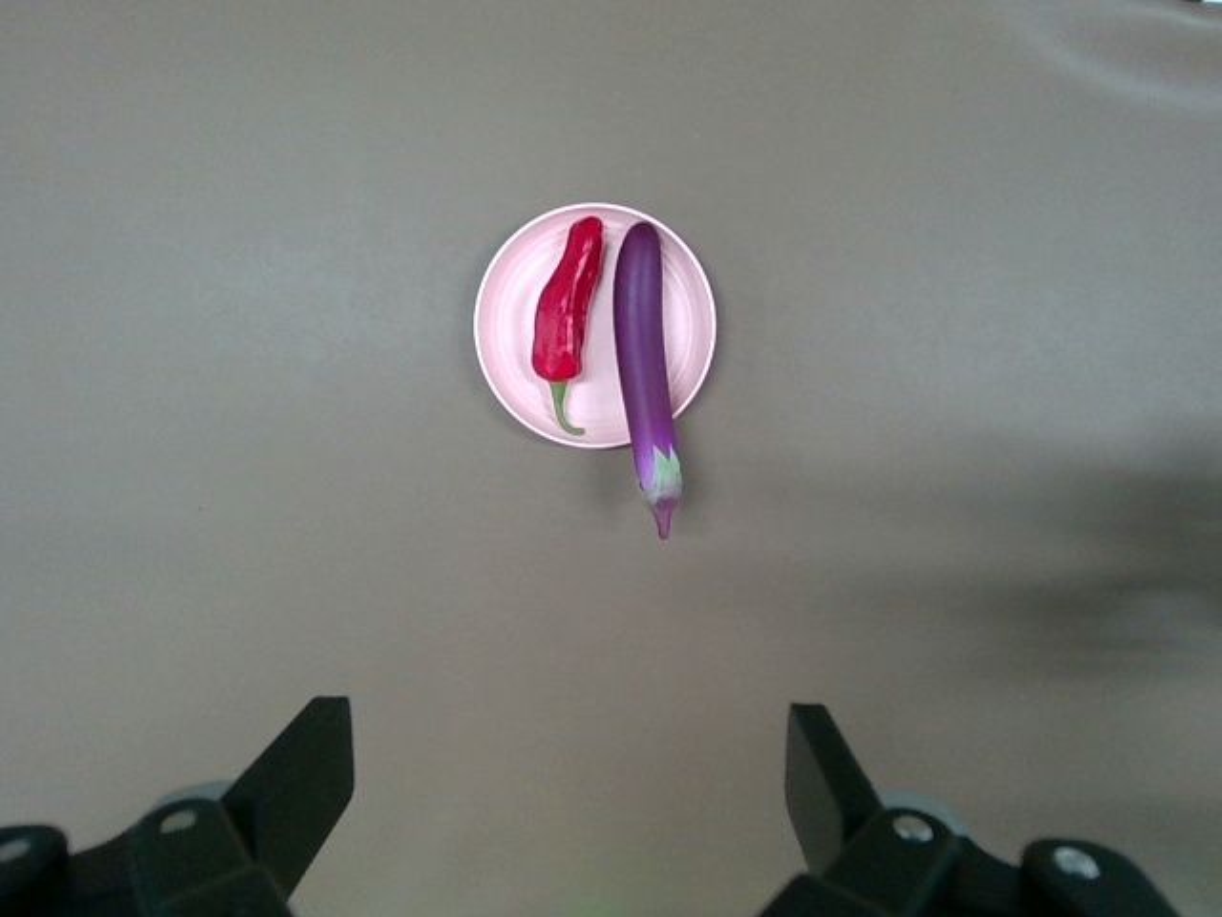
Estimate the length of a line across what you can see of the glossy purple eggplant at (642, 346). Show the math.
Physical size ≈ 24.4 cm
Endpoints: (632, 228), (659, 535)
Size in pixels = √((659 − 632)² + (535 − 228)²) = 308 px
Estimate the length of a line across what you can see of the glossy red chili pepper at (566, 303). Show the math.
Physical size ≈ 15.4 cm
Endpoints: (555, 409), (575, 221)
Size in pixels = √((575 − 555)² + (409 − 221)²) = 189 px
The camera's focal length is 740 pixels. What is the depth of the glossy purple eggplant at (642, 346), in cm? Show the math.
Depth = focal length × physical size / size in pixels = 740 × 24.4 / 308 = 58.6 cm
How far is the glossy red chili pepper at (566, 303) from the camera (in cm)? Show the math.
Depth = focal length × physical size / size in pixels = 740 × 15.4 / 189 = 60.3 cm
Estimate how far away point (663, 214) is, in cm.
62.2
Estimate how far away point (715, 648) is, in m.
0.669
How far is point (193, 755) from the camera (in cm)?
66.6
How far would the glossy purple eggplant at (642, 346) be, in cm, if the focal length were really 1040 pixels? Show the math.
Depth = focal length × physical size / size in pixels = 1040 × 24.4 / 308 = 82.4 cm
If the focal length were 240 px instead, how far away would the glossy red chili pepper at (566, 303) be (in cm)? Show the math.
Depth = focal length × physical size / size in pixels = 240 × 15.4 / 189 = 19.6 cm
